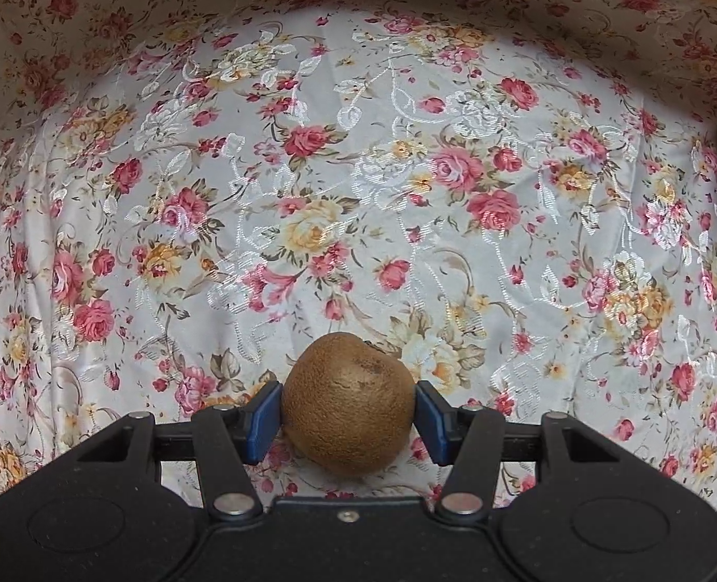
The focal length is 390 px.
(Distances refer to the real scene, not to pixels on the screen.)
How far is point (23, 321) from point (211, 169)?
163 mm

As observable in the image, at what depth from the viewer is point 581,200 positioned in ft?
0.635

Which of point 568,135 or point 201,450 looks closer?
point 201,450

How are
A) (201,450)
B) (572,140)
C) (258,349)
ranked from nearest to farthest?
1. (201,450)
2. (258,349)
3. (572,140)

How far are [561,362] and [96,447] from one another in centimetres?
19.9

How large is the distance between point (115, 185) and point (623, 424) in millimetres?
333

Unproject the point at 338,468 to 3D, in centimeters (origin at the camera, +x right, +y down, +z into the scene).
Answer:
(-0.7, 6.4, 13.0)

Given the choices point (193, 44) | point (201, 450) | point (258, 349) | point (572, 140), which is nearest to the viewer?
point (201, 450)

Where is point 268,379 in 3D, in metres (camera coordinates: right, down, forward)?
(-0.043, 0.042, 0.178)

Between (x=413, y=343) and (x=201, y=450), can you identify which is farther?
(x=413, y=343)

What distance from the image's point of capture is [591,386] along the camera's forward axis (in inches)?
6.93

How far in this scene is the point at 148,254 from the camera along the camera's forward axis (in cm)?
19.0

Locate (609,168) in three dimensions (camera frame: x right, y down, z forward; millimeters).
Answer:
(159, -78, 198)

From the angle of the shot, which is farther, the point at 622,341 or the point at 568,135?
the point at 568,135

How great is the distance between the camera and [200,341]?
0.593 ft

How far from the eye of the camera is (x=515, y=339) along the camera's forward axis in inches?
7.13

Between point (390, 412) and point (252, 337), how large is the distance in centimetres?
8.4

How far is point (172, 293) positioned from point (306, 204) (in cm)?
8.4

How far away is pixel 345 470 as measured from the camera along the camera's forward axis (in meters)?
0.130

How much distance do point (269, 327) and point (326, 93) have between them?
139 millimetres

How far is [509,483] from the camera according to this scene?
6.61 inches

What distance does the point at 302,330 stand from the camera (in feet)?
0.599

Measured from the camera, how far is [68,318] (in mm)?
171
